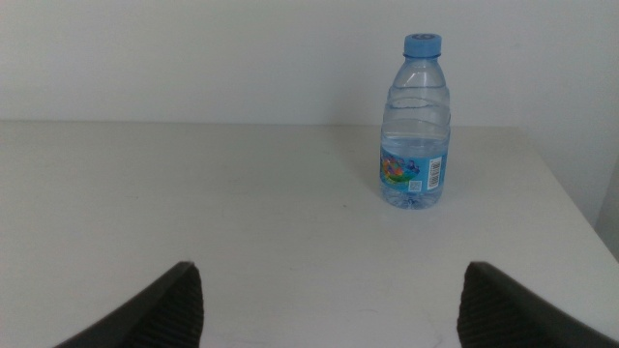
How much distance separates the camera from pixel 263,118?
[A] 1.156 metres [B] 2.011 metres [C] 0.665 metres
C

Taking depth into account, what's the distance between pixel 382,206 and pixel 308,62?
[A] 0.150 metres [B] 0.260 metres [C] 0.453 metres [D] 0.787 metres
B

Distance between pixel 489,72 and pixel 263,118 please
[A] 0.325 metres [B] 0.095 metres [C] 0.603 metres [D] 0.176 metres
A

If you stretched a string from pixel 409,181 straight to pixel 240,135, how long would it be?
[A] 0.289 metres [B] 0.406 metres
A

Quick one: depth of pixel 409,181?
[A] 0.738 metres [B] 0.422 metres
B

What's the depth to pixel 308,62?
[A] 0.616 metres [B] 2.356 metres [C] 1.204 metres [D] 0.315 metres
A

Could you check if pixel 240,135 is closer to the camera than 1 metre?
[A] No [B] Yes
B

